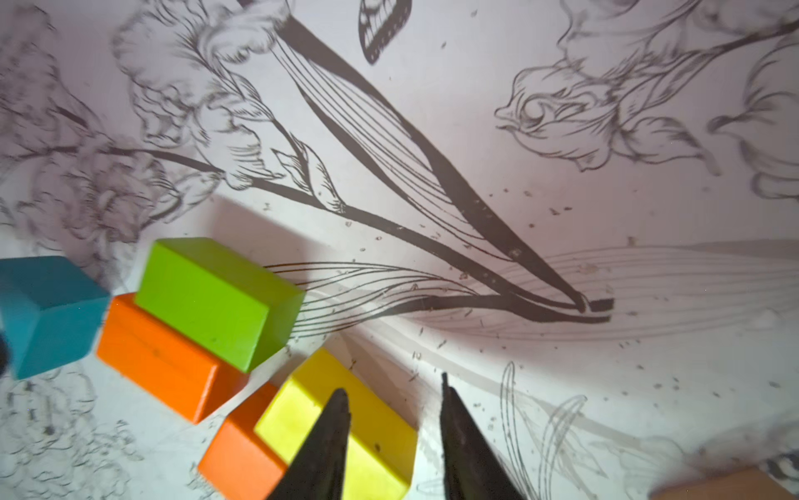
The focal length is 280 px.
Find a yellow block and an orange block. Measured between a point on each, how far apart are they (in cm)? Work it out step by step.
Yellow block: pixel (381, 445), depth ≈ 11.2 cm
Orange block: pixel (170, 367), depth ≈ 12.1 cm
Offset in the image plane ≈ 9.5 cm
Depth offset = 12.1 − 11.2 = 0.9 cm
Distance = √(offset in the image plane² + depth offset²) = √(9.5² + 0.9²) = 9.5 cm
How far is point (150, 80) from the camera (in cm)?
15.3
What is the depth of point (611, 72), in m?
0.113
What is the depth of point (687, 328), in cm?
11.1
